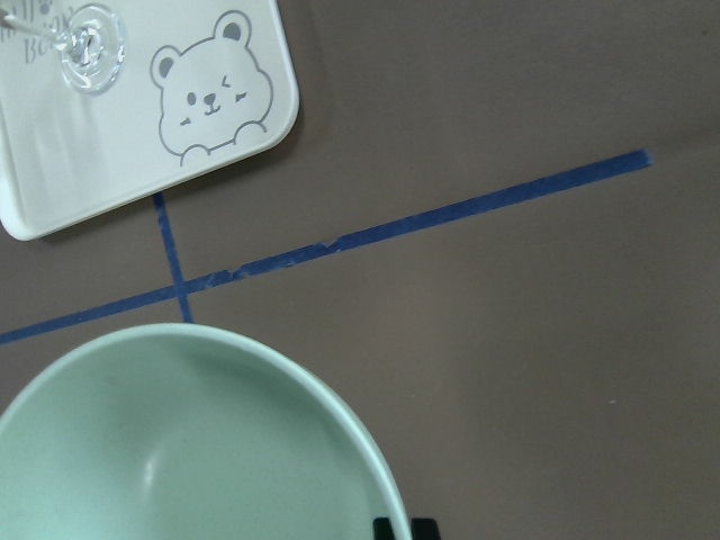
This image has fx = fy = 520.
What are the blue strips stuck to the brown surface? Strips of blue tape
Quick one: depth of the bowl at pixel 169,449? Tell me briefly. The depth is 19.0 cm.
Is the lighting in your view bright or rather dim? Rather dim
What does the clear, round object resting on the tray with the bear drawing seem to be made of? Clear glass or plastic
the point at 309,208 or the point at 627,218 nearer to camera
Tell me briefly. The point at 627,218 is closer.
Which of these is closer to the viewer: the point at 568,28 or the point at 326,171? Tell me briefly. Closer: the point at 568,28
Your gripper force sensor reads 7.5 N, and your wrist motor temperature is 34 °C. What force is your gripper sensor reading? 7.5 N
